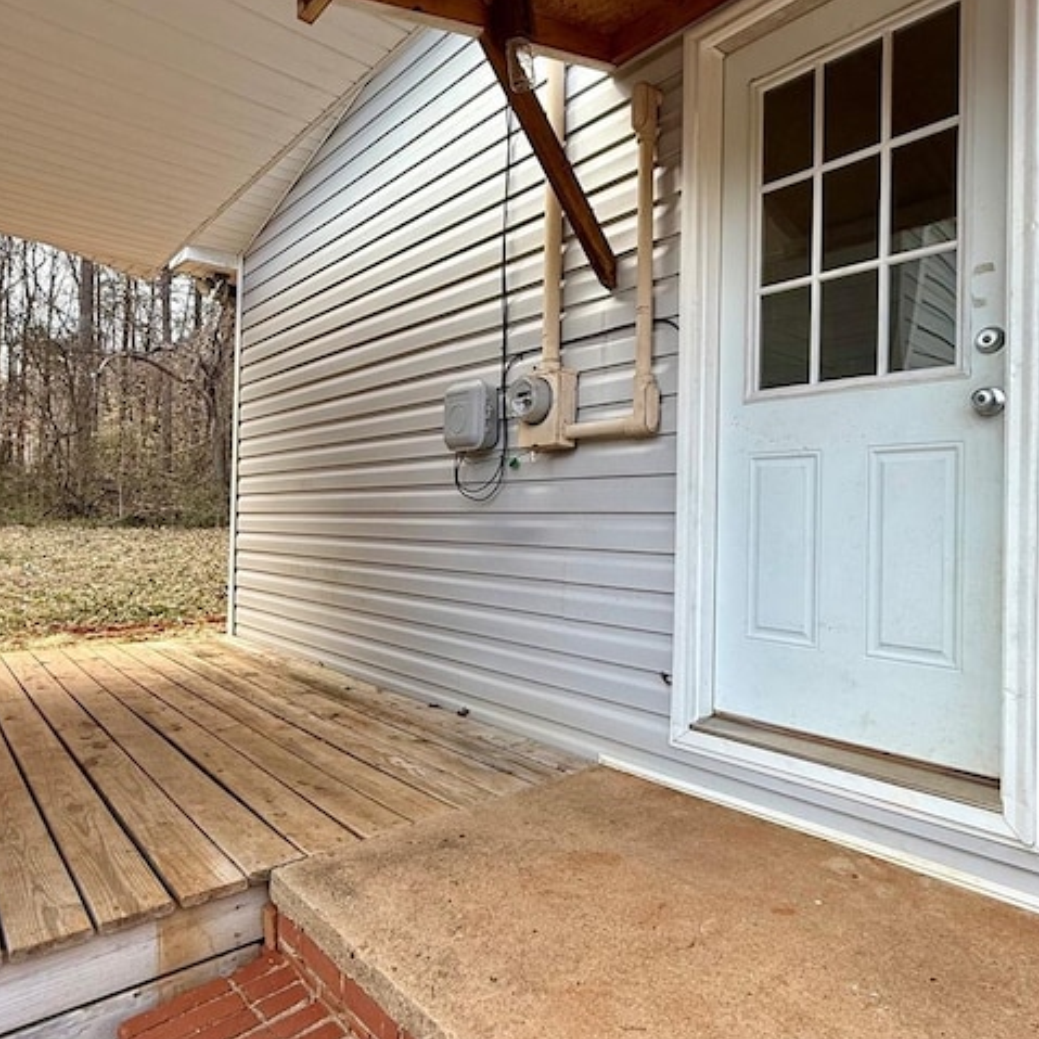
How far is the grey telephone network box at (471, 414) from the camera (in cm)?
316.2
